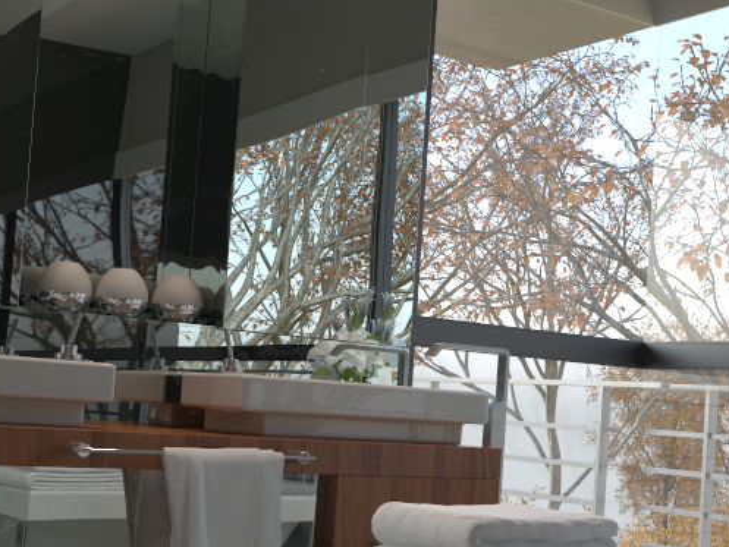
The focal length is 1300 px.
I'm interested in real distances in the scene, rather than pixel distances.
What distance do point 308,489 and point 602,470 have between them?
21.6ft

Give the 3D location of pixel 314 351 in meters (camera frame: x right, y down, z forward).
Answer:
(-0.14, 0.22, 3.71)

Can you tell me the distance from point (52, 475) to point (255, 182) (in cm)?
109

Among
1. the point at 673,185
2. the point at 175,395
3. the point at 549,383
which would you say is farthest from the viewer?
the point at 673,185

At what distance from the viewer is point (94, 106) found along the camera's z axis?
11.9 feet

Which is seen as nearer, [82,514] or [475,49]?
[82,514]

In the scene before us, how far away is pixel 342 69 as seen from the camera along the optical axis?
3787 millimetres

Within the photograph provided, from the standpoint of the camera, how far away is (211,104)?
12.3ft

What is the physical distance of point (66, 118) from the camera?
3.60 m

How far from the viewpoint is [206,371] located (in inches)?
139

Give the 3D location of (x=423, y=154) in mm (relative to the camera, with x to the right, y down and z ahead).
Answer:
(180, -359, 3968)

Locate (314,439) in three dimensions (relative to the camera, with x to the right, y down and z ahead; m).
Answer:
(-0.12, 0.41, 3.25)

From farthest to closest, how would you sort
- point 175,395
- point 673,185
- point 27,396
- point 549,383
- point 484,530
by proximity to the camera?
point 673,185 → point 549,383 → point 175,395 → point 27,396 → point 484,530

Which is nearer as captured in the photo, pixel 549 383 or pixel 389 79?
pixel 389 79

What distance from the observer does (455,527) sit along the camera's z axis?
2.01m

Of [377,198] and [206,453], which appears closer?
[206,453]

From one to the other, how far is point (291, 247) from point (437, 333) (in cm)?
58

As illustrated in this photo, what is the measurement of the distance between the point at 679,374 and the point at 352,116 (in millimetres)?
13590

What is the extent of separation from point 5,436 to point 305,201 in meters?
1.22

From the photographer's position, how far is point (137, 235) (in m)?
3.68

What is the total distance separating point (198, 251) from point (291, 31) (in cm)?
67

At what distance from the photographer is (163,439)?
2955 millimetres

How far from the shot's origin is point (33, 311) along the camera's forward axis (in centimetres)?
329
